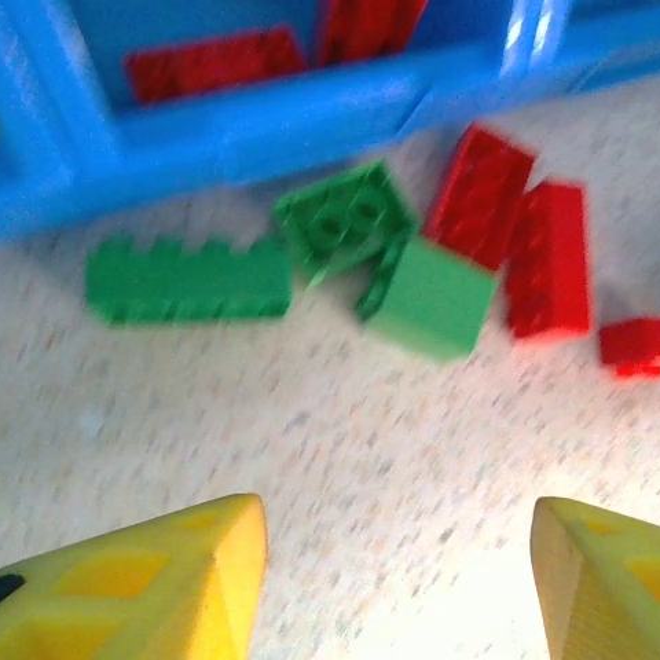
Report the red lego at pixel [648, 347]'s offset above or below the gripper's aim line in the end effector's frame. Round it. The up/down offset of the red lego at pixel [648, 347] from the tool axis, in the gripper's own frame, is 0.03 m down.
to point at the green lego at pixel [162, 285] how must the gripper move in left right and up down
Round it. Jog 0.08 m to the left and 0.01 m up.
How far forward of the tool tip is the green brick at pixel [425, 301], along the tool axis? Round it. Still 0.11 m.
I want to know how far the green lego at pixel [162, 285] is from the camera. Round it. Close to 0.17 m.
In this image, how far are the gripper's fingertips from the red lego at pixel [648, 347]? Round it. That's about 0.16 m.
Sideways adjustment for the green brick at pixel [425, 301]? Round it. That's 0.01 m to the right.
